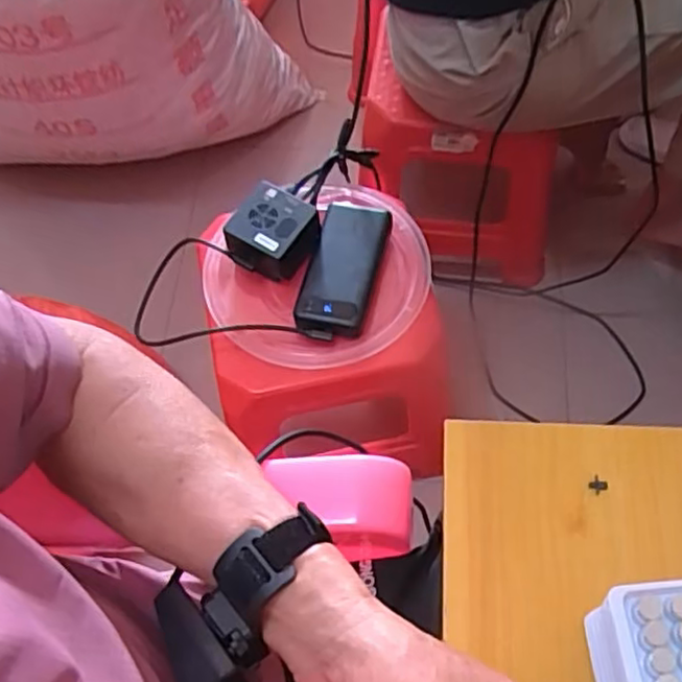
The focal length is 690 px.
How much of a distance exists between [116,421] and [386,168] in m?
0.622

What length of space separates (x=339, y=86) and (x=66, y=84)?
0.474 m

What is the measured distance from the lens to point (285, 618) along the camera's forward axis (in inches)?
12.49

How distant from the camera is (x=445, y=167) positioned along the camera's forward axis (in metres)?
0.879

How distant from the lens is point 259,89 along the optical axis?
1.089 m

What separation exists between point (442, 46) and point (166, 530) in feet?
1.800

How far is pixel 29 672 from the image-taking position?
0.262 meters

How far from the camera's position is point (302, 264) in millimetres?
730

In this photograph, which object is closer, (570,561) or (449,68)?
(570,561)

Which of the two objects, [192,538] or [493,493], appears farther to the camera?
[493,493]

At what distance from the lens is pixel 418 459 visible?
842mm

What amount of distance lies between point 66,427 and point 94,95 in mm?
615

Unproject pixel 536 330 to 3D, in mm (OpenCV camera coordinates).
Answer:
(294, -13, 1017)

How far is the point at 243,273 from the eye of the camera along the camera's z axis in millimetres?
738

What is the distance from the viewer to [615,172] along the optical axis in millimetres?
1075

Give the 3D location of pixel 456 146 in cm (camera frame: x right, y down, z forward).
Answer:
(14.0, -22.7, 84.4)

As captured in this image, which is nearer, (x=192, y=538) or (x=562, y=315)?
(x=192, y=538)

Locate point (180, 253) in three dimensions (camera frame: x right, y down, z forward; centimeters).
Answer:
(-16.9, -8.9, 76.2)

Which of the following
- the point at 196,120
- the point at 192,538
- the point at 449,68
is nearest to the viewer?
the point at 192,538

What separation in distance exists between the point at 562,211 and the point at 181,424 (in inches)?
36.85

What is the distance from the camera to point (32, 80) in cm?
81.8

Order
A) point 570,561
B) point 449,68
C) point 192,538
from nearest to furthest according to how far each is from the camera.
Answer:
1. point 192,538
2. point 570,561
3. point 449,68

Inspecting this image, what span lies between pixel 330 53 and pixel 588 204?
0.476m
